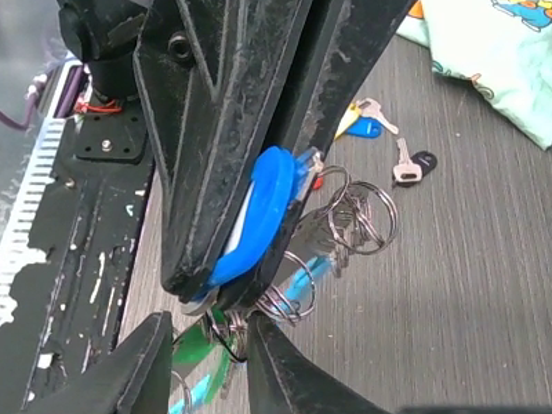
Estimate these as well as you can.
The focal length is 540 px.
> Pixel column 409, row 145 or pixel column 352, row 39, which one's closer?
pixel column 352, row 39
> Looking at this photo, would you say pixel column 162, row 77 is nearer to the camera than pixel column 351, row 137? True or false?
true
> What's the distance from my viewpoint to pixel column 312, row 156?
9.9 centimetres
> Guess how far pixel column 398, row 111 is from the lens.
56.4 centimetres
